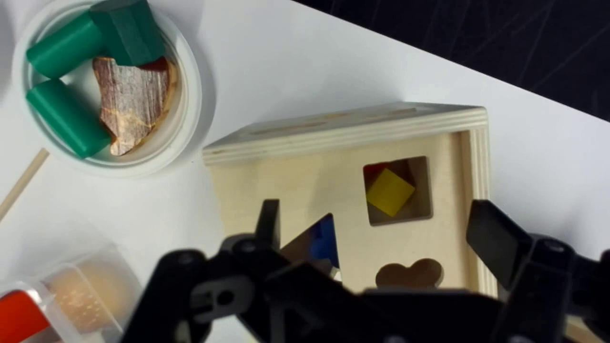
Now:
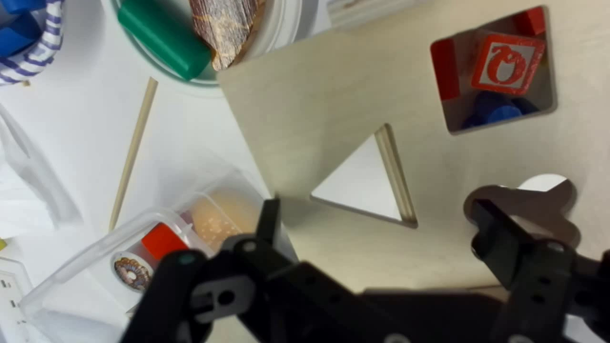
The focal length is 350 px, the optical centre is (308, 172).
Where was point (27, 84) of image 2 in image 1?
out of view
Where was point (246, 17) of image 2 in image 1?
[150, 118]
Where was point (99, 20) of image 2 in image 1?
[3, 89]
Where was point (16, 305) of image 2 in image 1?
out of view
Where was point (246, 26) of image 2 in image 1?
[148, 125]
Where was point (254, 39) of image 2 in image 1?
[153, 136]
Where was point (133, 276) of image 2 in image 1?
out of view
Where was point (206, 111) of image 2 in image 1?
[93, 186]
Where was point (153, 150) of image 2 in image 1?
[24, 216]
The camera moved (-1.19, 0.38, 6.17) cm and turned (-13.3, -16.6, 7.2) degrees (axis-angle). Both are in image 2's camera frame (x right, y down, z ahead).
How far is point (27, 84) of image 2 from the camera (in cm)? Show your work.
Same point in image 1: out of view, so can't triangulate
Estimated depth ≈ 32.6 cm
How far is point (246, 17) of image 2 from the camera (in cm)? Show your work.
Same point in image 1: (150, 118)
Lens distortion: small
Corrected for the turn = (150, 118) rotated by (13.3, 16.6, -7.2) degrees = (245, 53)
Shift in y = 53 - 17 = 36 px
Pixels from centre = 53 - 172 = -119 px
Depth = (focal length * move down - pixels from centre * move ahead) / shift = (350 * 0.38 - (-119) * 6.17) / 36 = (133 - (-734.23)) / 36 = 867.23 / 36 = 24.1 cm
